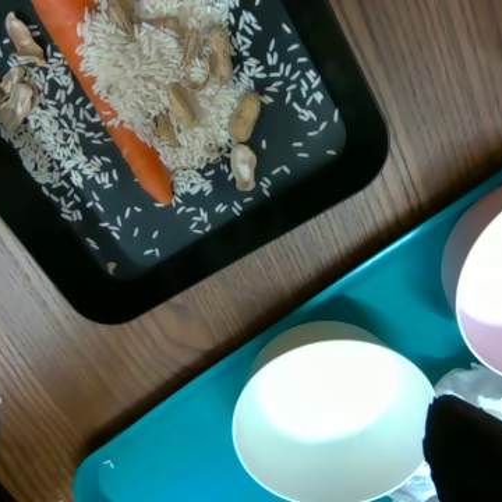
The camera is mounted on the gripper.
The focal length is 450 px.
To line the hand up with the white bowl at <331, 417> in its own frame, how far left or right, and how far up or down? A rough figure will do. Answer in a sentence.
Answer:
In gripper coordinates, pointing the fingers straight at the white bowl at <331, 417> calls for a shift of 8 cm to the right and 17 cm down.
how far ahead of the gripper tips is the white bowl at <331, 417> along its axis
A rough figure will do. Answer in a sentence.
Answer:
Along where the gripper points, the separation between its tips and the white bowl at <331, 417> is 16 cm.
